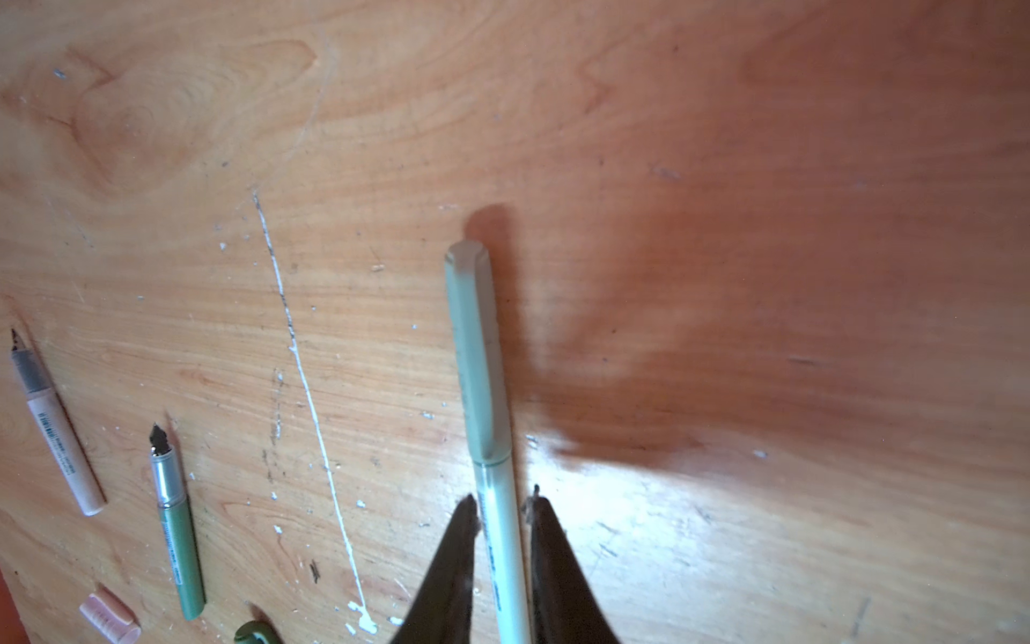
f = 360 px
Which way in the image should the light green pen cap near <470, 278> be dragged so it ends up nearer the dark green pen near <169, 484>, left or right?
Answer:
left
If someone meant to list the dark green pen near <169, 484> and the light green pen cap near <470, 278> from right to left but mistakenly went left to right, which would they name first, the light green pen cap near <470, 278> or the dark green pen near <169, 484>?
Answer:
the dark green pen
Would a student be correct in claiming the camera is closer to the pale pink cap near <105, 611> than to the dark green pen near <169, 484>?
Answer:
no
Moving straight from the camera at a steady speed, which of the dark green pen near <169, 484> or the pale pink cap near <105, 611> would be reached later?
Answer:
the pale pink cap
